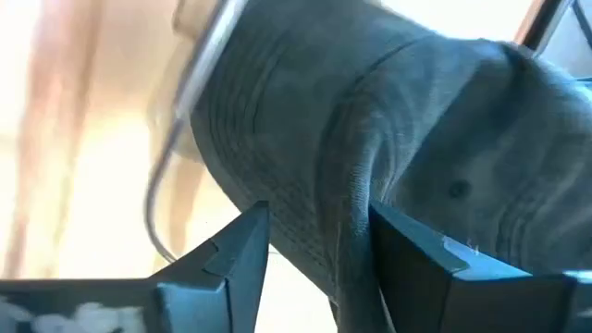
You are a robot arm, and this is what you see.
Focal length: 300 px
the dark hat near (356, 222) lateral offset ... Right 0.007 m.
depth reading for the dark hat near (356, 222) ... 0.089 m.
